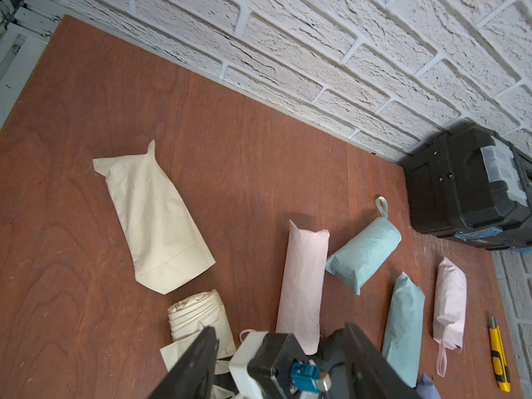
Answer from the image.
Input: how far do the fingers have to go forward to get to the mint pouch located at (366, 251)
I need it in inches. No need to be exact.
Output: approximately 10in
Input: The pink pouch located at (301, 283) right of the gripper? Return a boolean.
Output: true
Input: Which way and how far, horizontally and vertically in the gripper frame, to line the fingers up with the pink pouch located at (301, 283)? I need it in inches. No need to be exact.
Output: right by 1in, down by 6in
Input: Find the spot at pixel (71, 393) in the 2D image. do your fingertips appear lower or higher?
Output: higher
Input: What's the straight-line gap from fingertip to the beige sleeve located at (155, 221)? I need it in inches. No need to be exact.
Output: approximately 9in
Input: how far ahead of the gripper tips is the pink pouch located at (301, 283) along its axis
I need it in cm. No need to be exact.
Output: approximately 18cm
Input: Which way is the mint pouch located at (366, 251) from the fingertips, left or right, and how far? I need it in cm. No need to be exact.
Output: right by 14cm
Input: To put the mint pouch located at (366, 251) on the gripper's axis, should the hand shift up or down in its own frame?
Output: down
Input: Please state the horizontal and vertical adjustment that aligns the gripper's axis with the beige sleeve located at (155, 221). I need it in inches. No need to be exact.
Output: left by 6in, down by 2in
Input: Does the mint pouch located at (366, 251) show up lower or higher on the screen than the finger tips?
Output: higher
